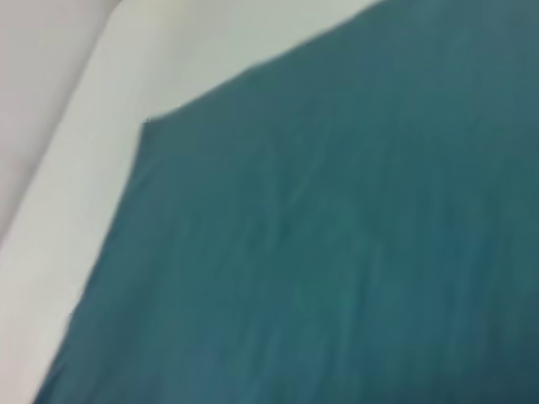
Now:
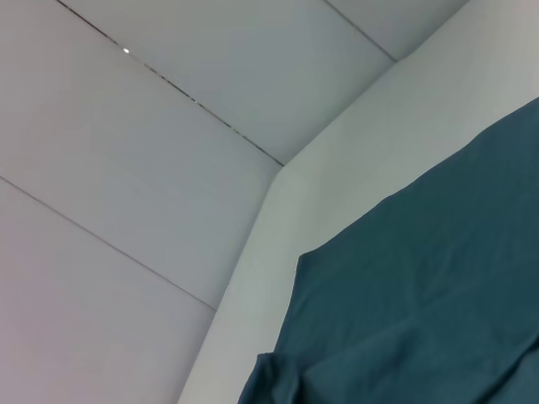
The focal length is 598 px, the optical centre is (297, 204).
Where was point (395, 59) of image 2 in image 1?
out of view
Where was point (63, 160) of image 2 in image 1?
out of view
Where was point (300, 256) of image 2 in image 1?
[142, 124]
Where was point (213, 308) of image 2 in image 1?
[32, 167]
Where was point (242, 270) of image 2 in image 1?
[70, 122]
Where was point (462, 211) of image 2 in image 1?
[341, 101]
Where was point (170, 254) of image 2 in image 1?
out of view
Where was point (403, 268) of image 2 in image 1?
[269, 159]
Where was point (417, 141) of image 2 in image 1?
[292, 0]
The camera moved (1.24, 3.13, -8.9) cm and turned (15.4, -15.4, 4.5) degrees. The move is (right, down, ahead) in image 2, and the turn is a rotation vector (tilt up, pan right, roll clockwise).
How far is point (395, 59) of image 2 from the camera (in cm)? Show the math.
In image 1: out of view, so can't triangulate
Estimated depth: about 103.1 cm
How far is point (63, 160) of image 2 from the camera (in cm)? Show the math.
In image 1: out of view, so can't triangulate
Estimated depth: about 101.2 cm
